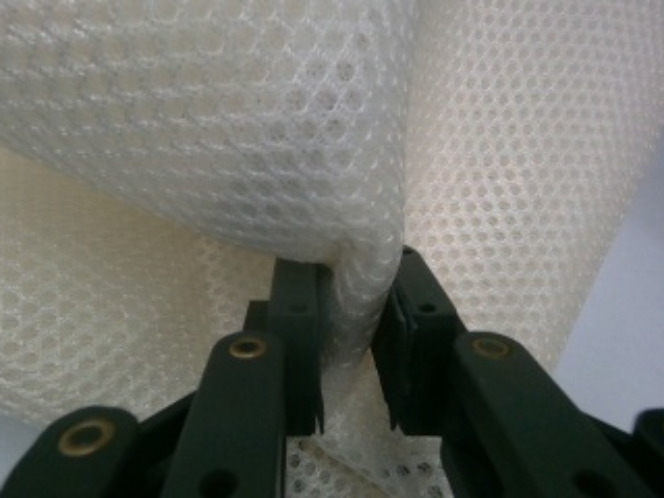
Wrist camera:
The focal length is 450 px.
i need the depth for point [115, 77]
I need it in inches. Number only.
2.6

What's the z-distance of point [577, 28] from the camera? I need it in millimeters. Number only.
142

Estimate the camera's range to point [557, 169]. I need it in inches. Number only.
5.3

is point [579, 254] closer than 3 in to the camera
no

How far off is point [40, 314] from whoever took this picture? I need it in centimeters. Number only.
9.9

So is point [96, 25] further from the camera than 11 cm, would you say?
no

